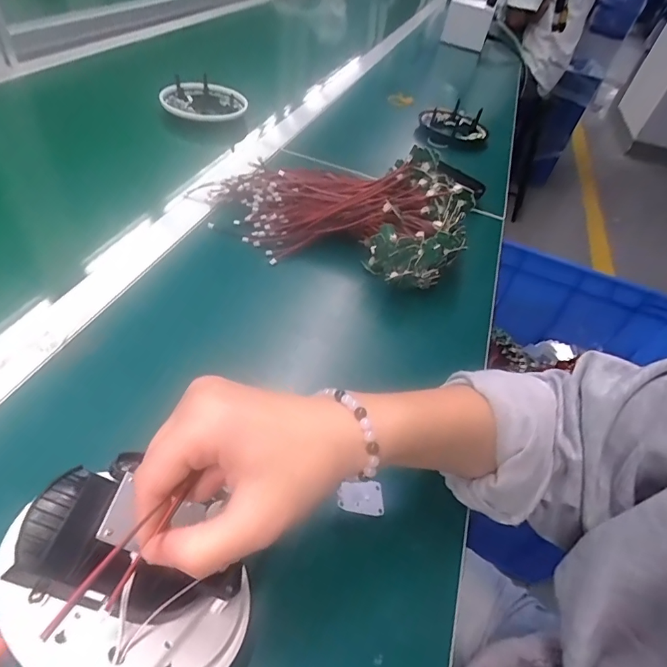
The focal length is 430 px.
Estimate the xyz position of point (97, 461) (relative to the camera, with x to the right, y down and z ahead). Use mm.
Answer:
(-185, 100, 341)

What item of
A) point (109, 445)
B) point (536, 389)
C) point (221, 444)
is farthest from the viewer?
point (109, 445)

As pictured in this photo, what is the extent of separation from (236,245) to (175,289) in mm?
89

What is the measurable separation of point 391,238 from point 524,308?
0.603 m

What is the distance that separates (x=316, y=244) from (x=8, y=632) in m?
0.406

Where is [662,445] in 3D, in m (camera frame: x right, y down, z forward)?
(0.175, 0.059, 0.231)

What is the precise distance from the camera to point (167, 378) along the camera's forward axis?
0.394m

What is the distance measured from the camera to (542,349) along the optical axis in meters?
0.941

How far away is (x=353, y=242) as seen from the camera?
499 millimetres

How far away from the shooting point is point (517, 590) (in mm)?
474

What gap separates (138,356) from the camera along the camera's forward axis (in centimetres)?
38.5

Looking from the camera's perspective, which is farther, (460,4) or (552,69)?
(552,69)

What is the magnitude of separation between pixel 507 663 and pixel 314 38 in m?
2.132

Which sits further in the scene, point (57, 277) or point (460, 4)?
point (460, 4)

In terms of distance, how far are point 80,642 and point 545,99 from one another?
2.143 meters

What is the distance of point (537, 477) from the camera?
0.917 feet

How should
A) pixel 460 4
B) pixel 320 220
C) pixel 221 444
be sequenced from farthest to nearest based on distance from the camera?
pixel 460 4, pixel 320 220, pixel 221 444

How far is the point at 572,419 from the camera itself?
11.13 inches

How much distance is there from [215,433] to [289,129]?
2112 millimetres

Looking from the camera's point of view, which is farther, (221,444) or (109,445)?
(109,445)

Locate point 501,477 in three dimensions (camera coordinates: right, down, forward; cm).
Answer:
(10.5, 9.0, 27.1)

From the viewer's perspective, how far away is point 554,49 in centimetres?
143.7

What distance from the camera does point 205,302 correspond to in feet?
1.408
